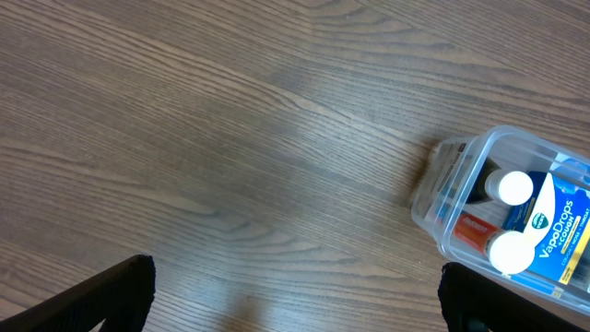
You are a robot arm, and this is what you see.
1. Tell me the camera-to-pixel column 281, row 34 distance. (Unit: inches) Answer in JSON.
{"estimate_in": 13.5}
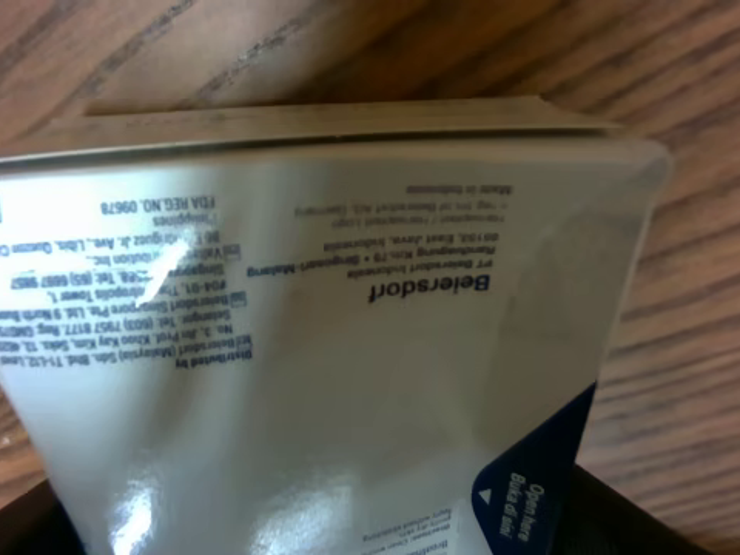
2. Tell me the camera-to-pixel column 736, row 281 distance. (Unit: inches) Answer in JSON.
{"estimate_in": 3.9}
